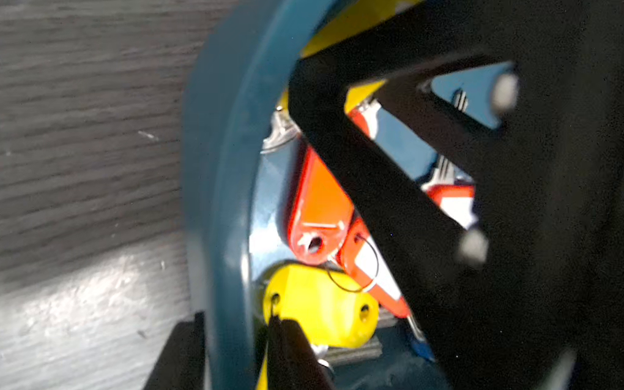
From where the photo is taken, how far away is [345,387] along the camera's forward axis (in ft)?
0.499

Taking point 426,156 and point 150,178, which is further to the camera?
point 426,156

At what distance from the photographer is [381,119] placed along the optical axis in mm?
140

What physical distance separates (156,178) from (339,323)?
0.229ft

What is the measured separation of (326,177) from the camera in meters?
0.126

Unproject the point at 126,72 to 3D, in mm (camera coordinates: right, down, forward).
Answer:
(-48, -29, 96)

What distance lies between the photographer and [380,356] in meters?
0.159

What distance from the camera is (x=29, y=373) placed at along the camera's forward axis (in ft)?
0.350

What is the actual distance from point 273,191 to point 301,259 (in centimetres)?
2.1

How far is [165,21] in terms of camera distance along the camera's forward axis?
0.098 metres

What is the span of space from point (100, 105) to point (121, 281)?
4.8 centimetres

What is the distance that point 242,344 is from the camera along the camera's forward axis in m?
0.064

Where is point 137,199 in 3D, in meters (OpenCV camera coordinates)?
(-0.048, 0.002, 0.109)

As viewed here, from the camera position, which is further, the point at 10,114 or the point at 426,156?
the point at 426,156

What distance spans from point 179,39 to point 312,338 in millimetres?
92

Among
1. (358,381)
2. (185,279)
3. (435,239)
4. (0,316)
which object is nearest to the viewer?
(435,239)

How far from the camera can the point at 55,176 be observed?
9.4cm

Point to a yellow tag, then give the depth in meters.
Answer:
(320, 310), 0.135 meters
